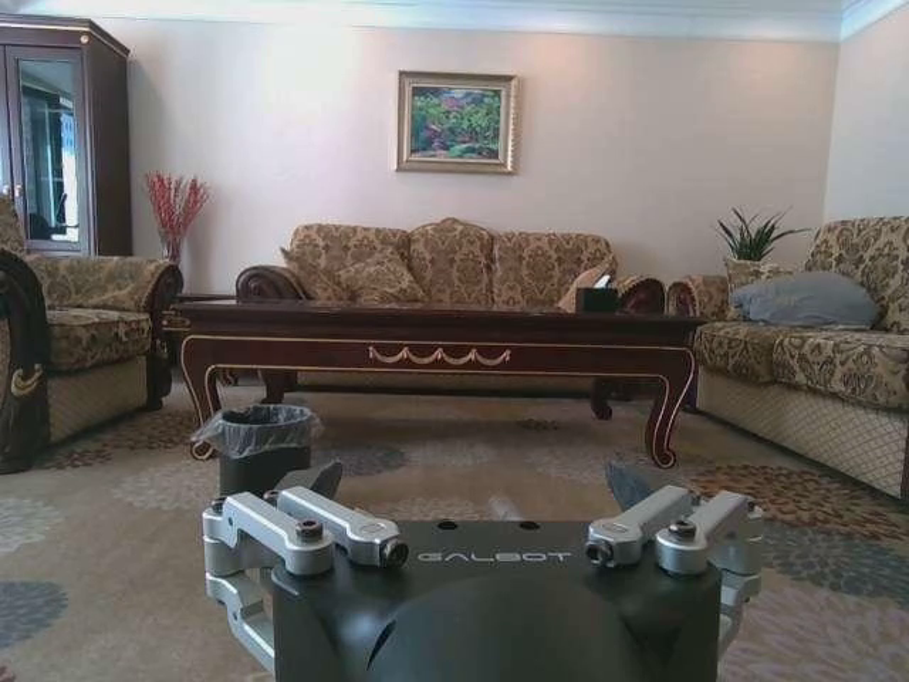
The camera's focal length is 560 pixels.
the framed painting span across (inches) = 31.0
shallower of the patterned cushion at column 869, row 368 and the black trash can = black trash can
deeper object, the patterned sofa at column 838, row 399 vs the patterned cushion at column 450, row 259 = patterned cushion
